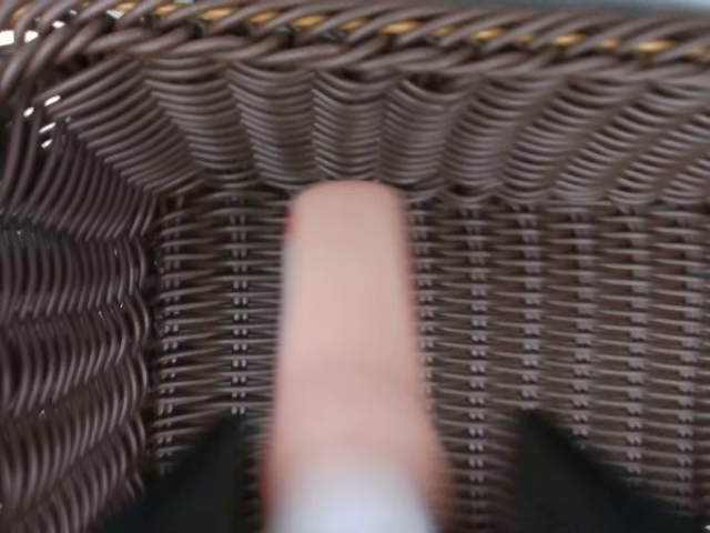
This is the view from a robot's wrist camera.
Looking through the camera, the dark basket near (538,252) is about 24.7 cm away.
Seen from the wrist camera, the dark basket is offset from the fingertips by 6.2 cm right.
